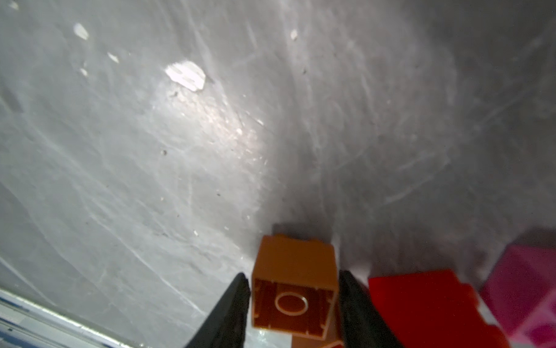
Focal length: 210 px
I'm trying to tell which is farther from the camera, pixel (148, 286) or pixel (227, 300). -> pixel (148, 286)
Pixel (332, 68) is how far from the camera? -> about 64 mm
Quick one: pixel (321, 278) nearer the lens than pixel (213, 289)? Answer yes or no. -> yes
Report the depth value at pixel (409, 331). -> about 81 mm
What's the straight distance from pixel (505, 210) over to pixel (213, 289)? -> about 142 mm
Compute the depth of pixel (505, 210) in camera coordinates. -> about 78 mm
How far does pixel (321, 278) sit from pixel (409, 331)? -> about 41 mm
